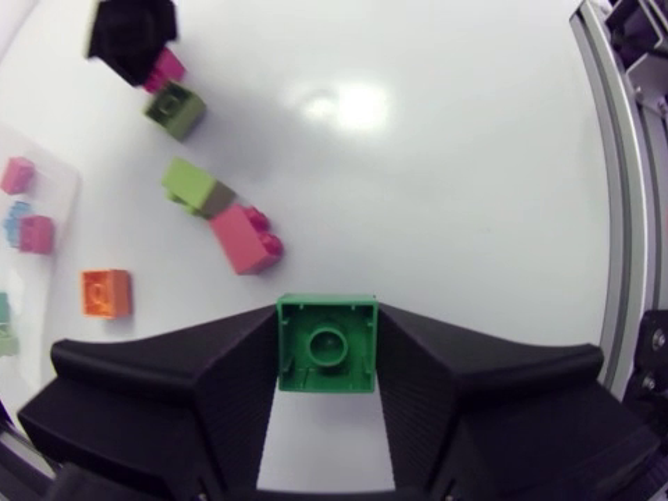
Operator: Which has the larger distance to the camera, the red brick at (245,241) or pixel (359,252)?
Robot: Pixel (359,252) sits farther back.
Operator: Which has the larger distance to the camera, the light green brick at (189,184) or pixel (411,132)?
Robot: Pixel (411,132) sits farther back.
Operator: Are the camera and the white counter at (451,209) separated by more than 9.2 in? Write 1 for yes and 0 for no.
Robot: 0
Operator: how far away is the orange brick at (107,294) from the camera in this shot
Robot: It's about 17 cm away.
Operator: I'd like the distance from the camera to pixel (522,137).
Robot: I'd estimate 18 cm.
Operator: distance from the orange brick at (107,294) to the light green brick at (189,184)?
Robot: Just about 10 cm.
